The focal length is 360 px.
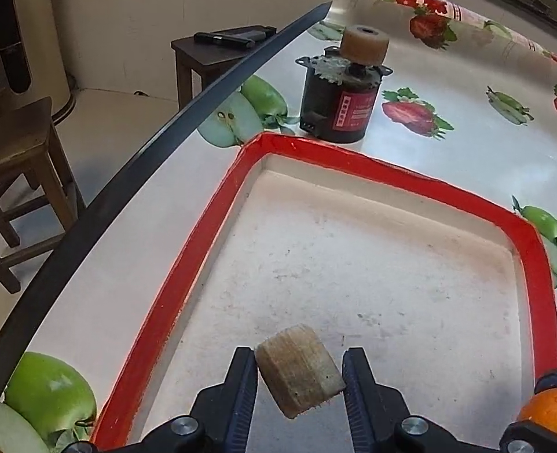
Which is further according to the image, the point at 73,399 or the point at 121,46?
the point at 121,46

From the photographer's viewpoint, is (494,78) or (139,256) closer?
(139,256)

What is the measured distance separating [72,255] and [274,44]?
31.2 cm

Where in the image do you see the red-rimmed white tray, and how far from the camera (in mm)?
(195, 268), 170 mm

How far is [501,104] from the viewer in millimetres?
391

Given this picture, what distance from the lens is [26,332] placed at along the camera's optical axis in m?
0.141

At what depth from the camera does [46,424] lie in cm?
11.7

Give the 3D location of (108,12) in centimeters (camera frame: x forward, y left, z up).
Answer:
(133.4, 80.9, 103.6)

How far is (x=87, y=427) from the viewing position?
0.126 m

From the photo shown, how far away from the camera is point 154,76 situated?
1.583 m

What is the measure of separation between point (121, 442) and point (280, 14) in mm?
1409

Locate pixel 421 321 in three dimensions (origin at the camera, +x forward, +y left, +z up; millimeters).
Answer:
(179, -78, -51)

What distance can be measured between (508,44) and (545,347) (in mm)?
488

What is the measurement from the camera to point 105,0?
1288mm

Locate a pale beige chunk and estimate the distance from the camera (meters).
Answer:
(299, 378), 0.102 meters

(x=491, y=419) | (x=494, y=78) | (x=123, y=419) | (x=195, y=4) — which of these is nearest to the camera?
(x=123, y=419)

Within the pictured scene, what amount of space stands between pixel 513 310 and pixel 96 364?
24.2 cm

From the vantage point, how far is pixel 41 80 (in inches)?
53.22

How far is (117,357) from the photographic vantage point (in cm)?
14.7
